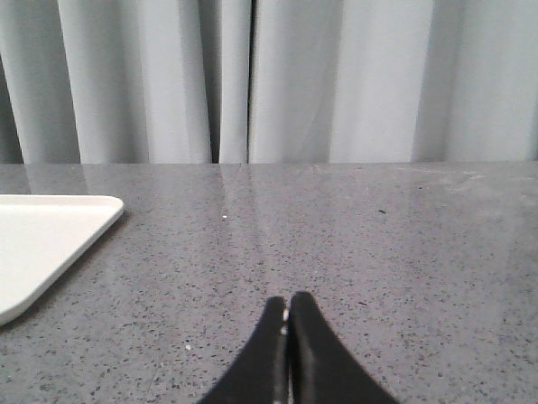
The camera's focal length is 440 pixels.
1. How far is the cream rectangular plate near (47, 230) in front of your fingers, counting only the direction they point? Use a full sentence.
Along where the gripper points, the separation between its tips and the cream rectangular plate near (47, 230) is 28.1 cm.
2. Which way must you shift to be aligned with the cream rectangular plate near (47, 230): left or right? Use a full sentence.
To bring the tool in line with the cream rectangular plate near (47, 230), nudge it left.
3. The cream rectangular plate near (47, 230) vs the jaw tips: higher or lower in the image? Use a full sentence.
In the image, the cream rectangular plate near (47, 230) appears higher than the jaw tips.
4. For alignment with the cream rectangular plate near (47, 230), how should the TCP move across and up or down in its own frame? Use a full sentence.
To center the cream rectangular plate near (47, 230) on the tool axis, the gripper moves 22.6 cm to the left and 9.6 cm down.
